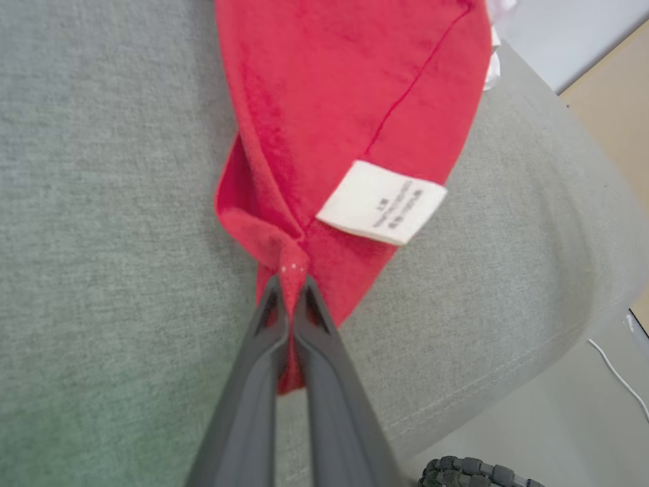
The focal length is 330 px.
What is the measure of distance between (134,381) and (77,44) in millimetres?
118

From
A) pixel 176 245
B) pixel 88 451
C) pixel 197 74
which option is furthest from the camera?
pixel 197 74

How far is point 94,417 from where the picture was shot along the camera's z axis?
7.8cm

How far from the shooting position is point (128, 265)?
9.3cm

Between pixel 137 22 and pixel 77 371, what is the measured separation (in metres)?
0.13

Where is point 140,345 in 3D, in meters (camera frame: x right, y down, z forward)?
(-0.052, 0.029, 0.089)

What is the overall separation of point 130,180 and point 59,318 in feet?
0.15

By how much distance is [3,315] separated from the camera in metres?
0.07

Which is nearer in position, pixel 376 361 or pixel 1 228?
pixel 1 228

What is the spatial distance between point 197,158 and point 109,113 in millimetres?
32

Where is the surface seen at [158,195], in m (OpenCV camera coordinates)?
(-0.055, -0.016, 0.104)

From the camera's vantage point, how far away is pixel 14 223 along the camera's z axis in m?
0.08

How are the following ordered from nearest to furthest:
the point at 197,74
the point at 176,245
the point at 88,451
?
the point at 88,451 < the point at 176,245 < the point at 197,74

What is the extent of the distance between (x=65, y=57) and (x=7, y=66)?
18 mm

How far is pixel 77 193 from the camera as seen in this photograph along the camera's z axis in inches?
3.56

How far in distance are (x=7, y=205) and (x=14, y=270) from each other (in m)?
0.02

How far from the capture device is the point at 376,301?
146 millimetres

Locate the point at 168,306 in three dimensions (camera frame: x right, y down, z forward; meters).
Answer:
(-0.047, 0.019, 0.096)

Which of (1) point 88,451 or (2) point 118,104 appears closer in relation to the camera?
(1) point 88,451

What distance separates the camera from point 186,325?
9.7 cm

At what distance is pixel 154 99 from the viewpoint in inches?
4.46

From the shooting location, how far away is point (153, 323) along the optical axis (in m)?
0.09
